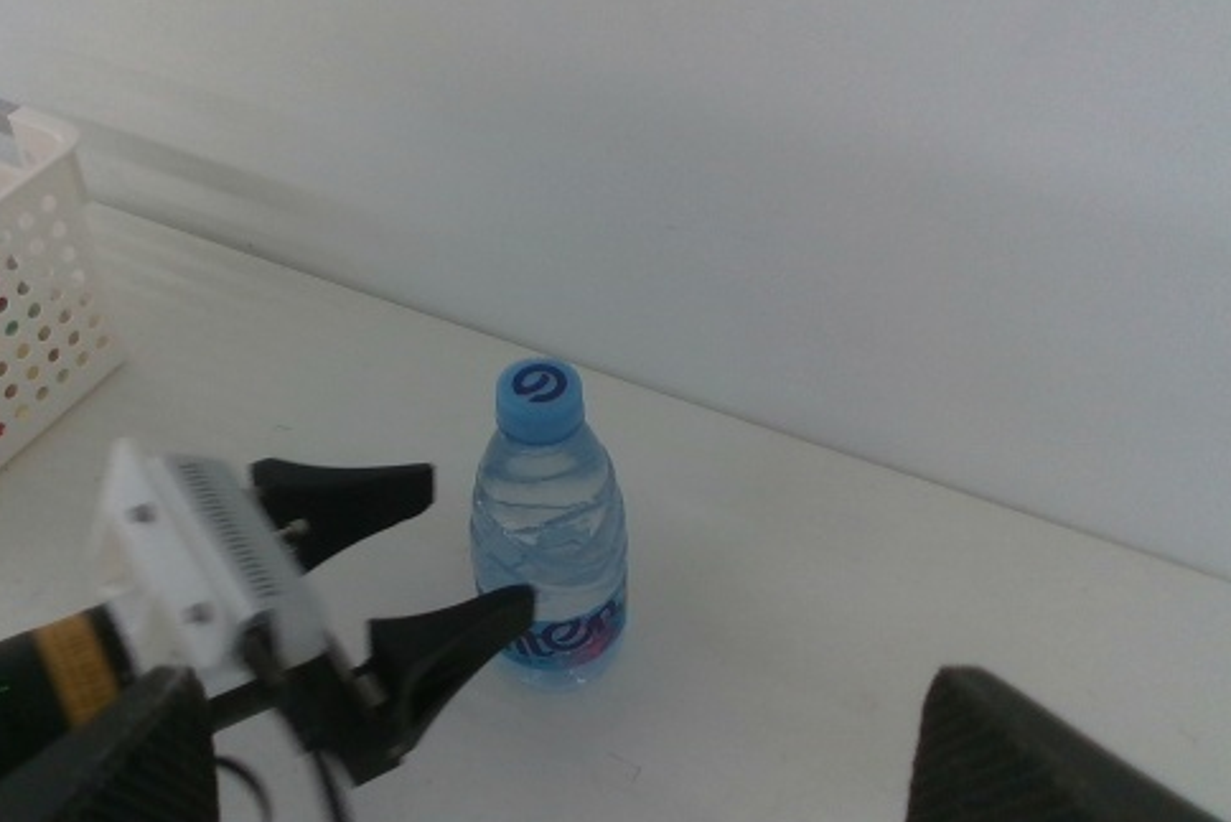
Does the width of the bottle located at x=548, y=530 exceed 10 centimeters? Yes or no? no
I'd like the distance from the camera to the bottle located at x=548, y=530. 0.428 meters from the camera.
